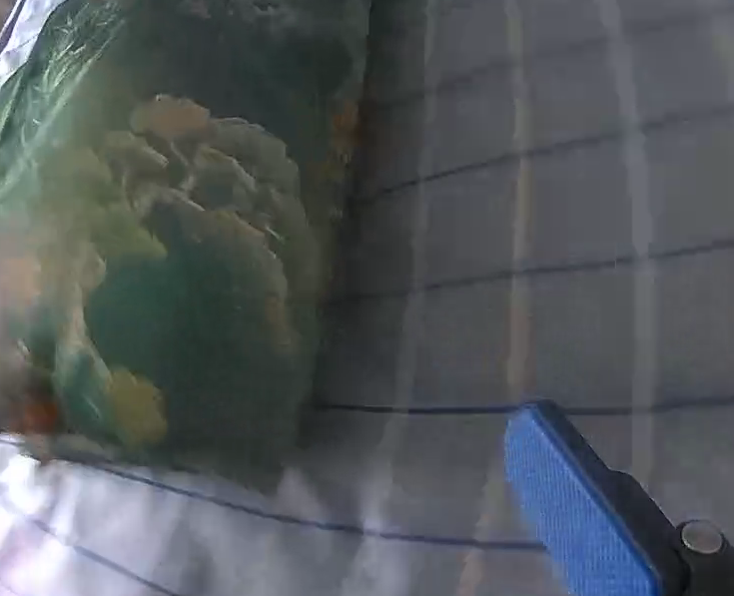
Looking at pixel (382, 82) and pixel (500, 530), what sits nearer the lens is pixel (500, 530).
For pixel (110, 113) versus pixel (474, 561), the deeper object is pixel (110, 113).
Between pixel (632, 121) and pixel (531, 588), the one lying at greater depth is pixel (632, 121).
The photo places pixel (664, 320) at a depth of 0.14 m.
